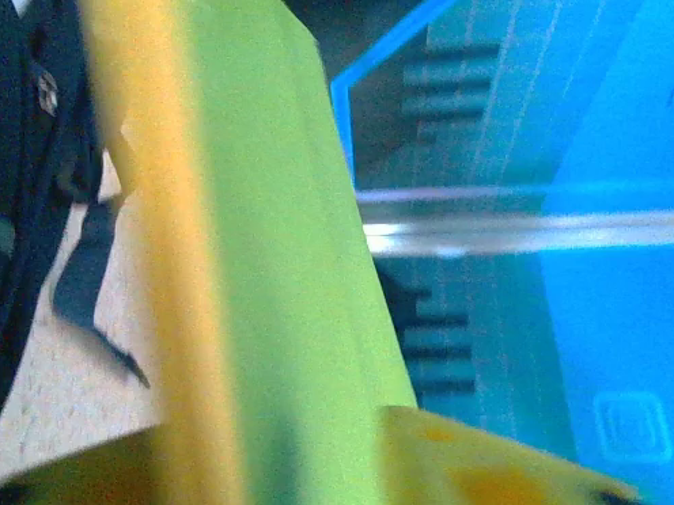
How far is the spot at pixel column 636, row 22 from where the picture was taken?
18.3 inches

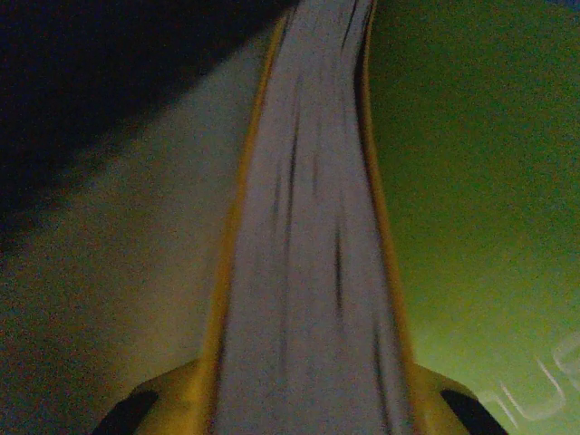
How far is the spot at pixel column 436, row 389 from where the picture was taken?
2.5 inches

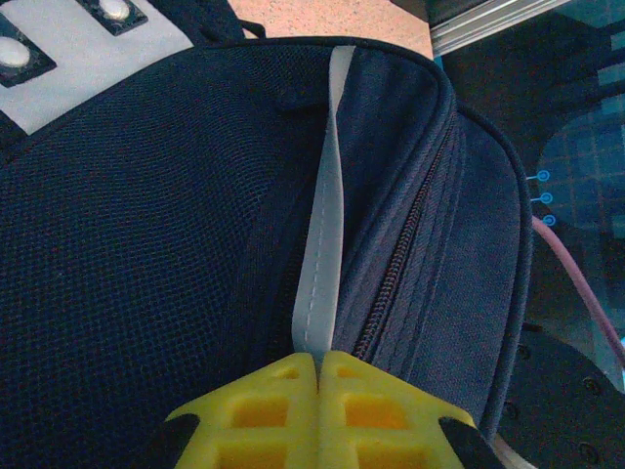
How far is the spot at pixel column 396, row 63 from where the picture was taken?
5.8 inches

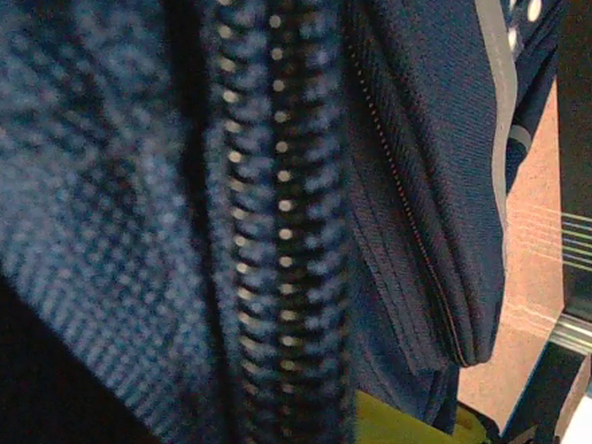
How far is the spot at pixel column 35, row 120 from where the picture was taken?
2.0 inches

